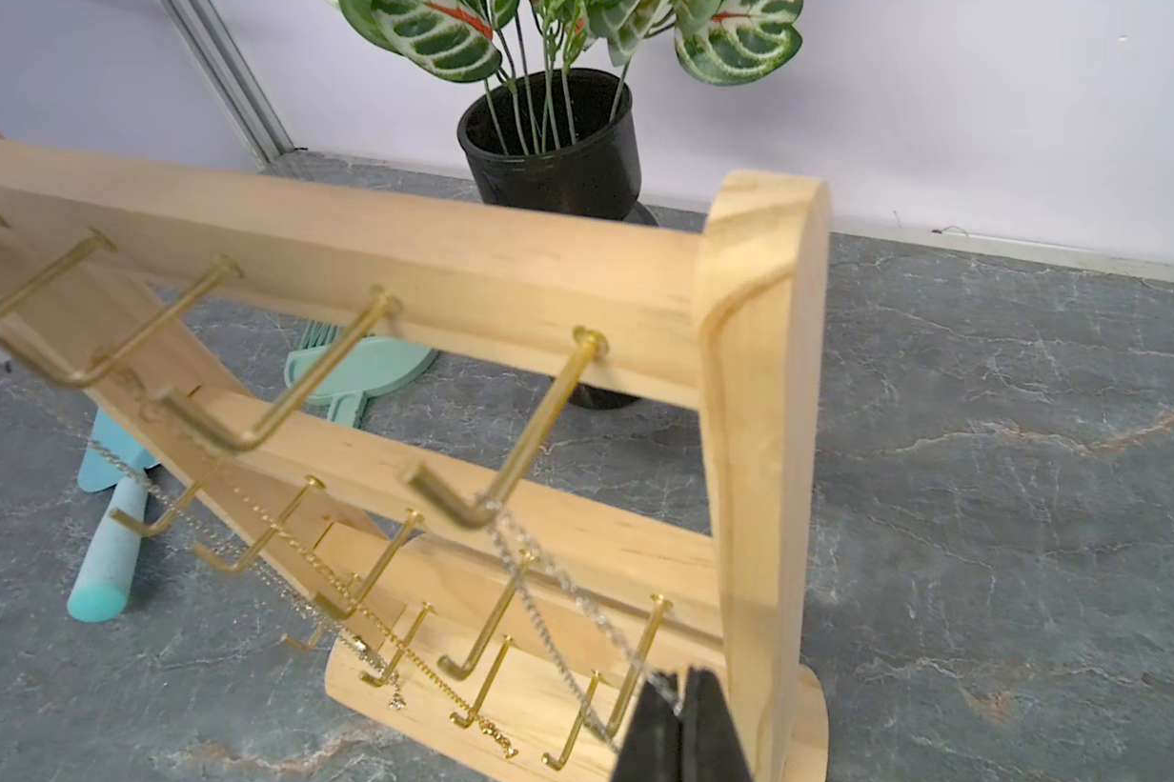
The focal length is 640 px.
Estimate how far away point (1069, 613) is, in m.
0.314
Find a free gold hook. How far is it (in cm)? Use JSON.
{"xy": [467, 720], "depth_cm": 29.8}
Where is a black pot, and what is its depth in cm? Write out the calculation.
Location: (581, 177)
Opposite edges: (473, 174), (633, 141)
Span in pixels = √((633 - 473)² + (174 - 141)²) = 163 px
Real span ≈ 8.1 cm
Depth = focal length · real span / span in pixels = 640 · 8.1 / 163 = 31.8 cm
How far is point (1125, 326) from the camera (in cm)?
42.4
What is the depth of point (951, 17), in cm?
41.9
